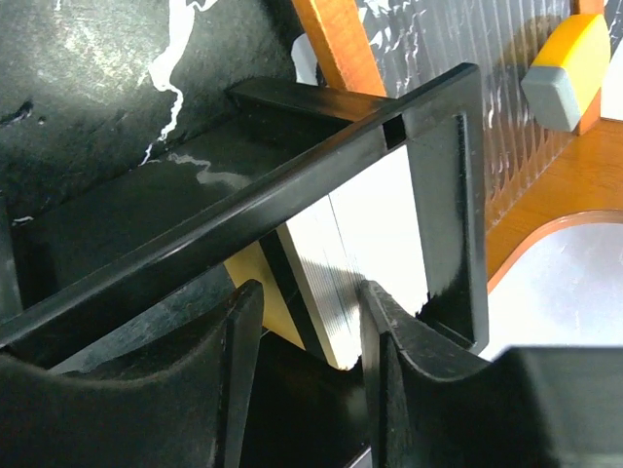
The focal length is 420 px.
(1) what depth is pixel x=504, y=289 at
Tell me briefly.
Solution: 367 millimeters from the camera.
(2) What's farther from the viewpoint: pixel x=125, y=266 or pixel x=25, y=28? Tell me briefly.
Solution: My answer is pixel x=25, y=28.
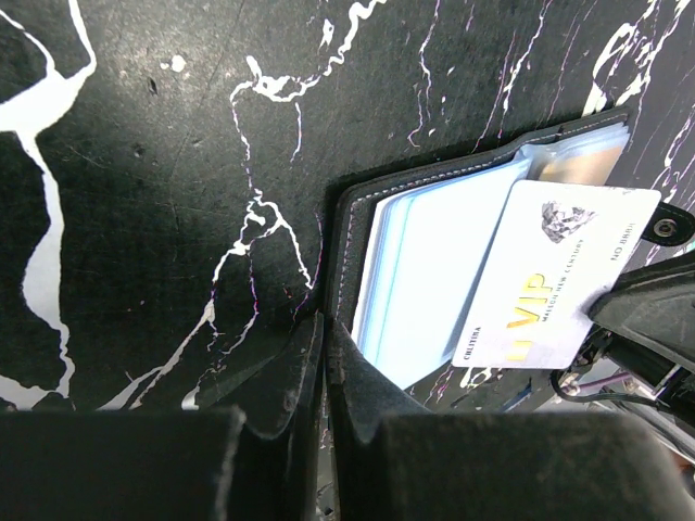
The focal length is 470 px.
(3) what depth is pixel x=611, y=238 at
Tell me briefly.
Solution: 169 millimeters from the camera.
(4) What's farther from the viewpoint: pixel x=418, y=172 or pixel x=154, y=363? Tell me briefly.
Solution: My answer is pixel x=418, y=172.
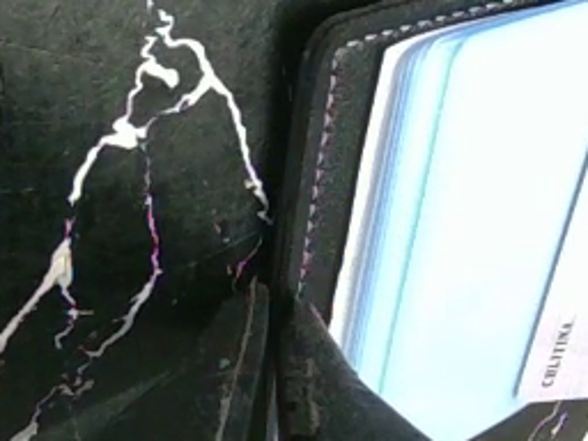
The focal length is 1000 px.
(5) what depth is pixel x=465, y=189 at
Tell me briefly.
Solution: 155 millimeters from the camera.
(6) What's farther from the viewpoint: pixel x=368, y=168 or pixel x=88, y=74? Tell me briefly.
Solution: My answer is pixel x=368, y=168.
